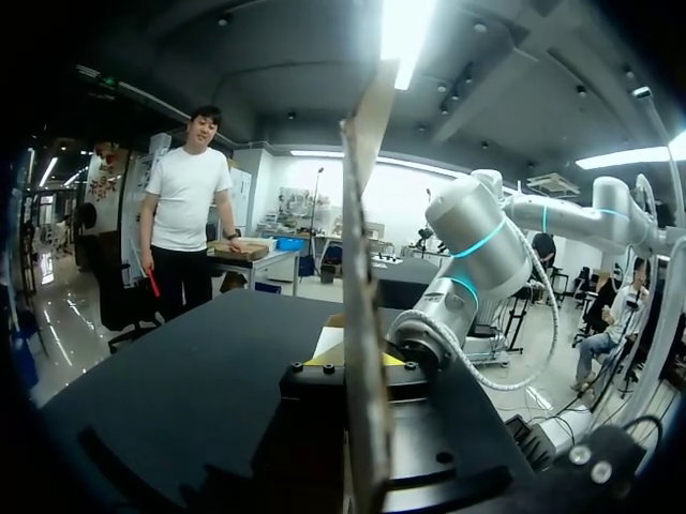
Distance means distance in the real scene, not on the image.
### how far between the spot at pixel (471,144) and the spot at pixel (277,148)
As the crow flies, the spot at pixel (471,144) to the spot at pixel (277,148) is 14.0 feet.

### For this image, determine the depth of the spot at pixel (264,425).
The depth of the spot at pixel (264,425) is 0.7 feet.

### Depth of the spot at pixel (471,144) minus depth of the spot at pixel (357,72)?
The depth gap between the spot at pixel (357,72) and the farther spot at pixel (471,144) is 5.2 feet.

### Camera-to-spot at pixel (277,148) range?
The spot at pixel (277,148) has a depth from the camera of 14.1 feet.

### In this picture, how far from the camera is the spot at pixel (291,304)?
The picture puts the spot at pixel (291,304) at a depth of 2.2 feet.

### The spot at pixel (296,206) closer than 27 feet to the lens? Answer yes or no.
yes

